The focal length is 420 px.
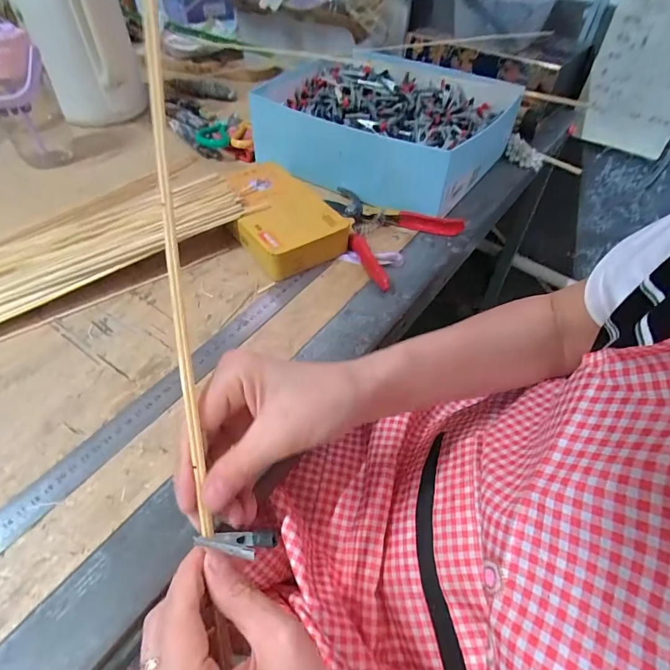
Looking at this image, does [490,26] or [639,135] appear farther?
[639,135]

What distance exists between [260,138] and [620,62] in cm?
69.8

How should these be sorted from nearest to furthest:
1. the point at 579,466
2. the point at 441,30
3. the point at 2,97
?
the point at 579,466
the point at 2,97
the point at 441,30

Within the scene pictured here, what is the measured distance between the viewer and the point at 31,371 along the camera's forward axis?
38.0 cm

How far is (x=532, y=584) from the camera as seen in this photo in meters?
0.220

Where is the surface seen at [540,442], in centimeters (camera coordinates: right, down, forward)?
(14.7, 7.7, 29.9)

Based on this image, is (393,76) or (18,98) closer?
(18,98)

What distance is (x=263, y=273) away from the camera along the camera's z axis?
1.530 feet

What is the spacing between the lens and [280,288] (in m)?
0.455

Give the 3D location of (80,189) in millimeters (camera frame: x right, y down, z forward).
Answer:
(-347, -198, 569)

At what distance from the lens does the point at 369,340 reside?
0.417 meters

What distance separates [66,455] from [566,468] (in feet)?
1.162

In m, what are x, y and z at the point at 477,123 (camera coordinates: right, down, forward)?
(0.213, -0.318, 0.626)

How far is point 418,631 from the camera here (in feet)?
1.035

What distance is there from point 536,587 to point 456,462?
143 mm

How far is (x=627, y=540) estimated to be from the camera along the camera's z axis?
18.9 cm

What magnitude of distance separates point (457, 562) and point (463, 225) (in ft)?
1.277

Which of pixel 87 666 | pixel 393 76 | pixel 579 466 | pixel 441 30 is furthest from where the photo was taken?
pixel 441 30

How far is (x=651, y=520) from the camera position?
0.182m

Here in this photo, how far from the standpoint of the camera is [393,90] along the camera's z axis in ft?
2.156

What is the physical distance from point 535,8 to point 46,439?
0.928 metres

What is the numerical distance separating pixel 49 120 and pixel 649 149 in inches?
41.07

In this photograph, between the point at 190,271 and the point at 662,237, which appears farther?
the point at 190,271
